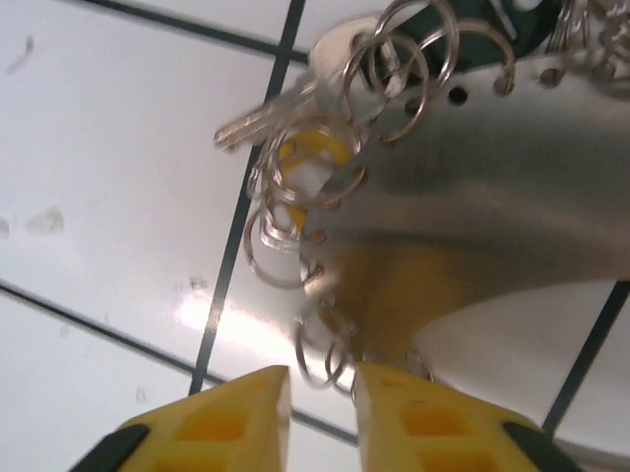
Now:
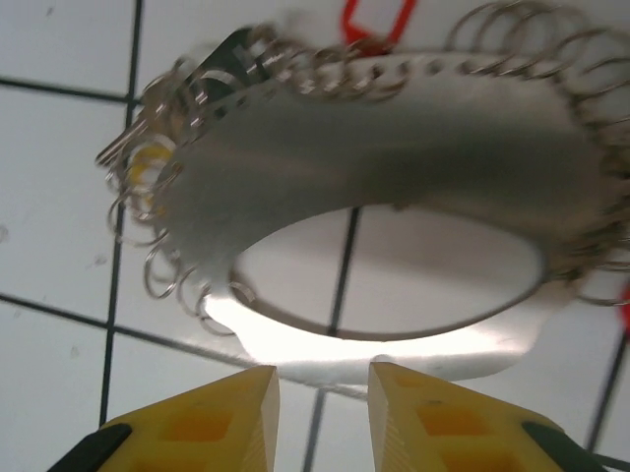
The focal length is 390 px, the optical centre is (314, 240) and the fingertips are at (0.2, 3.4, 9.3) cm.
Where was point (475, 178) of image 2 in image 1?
out of view
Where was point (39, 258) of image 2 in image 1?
[105, 263]
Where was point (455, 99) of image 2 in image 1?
out of view
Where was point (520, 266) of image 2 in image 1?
out of view
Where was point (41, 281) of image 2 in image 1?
[104, 295]
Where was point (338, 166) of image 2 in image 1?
out of view
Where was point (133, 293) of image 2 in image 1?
[239, 335]
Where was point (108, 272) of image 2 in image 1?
[207, 302]
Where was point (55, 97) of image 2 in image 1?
[155, 29]
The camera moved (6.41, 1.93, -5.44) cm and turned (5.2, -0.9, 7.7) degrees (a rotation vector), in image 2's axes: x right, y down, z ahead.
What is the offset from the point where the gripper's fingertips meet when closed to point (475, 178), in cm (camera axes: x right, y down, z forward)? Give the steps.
Match in image 1: out of view, so can't triangulate
Estimated depth ≈ 13.5 cm
Right of the camera = (x - centre x) · depth / focal length = (475 - 314) · 13.5 / 390 = 5.6 cm
Down from the camera = (y - centre y) · depth / focal length = (178 - 240) · 13.5 / 390 = -2.1 cm
Offset = (right, down, depth) - fingertips = (5.6, -2.1, 13.5) - (0.2, 3.4, 9.3) = (5.4, -5.5, 4.2) cm
Between the fingers? no
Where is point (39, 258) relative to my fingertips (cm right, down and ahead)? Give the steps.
Match in image 1: (105, 263)
Lens distortion: small
Corrected for the turn = (105, 263) rotated by (-5.2, 0.9, -7.7) degrees = (118, 326)
Shift in x = 118 - 39 = 79 px
Pixels from centre = 118 - 314 = -196 px
Depth = (focal length · move right - pixels from centre · move ahead) / shift = (390 · 6.41 - (-196) · (-5.44)) / 79 = (2499.9 - 1066.24) / 79 = 1433.66 / 79 = 18.1 cm
Right of the camera = (x - centre x) · depth / focal length = (39 - 314) · 18.1 / 390 = -12.8 cm
Down from the camera = (y - centre y) · depth / focal length = (258 - 240) · 18.1 / 390 = 0.8 cm
Offset = (right, down, depth) - fingertips = (-12.8, 0.8, 18.1) - (0.2, 3.4, 9.3) = (-13.0, -2.6, 8.8) cm
Between the fingers? no
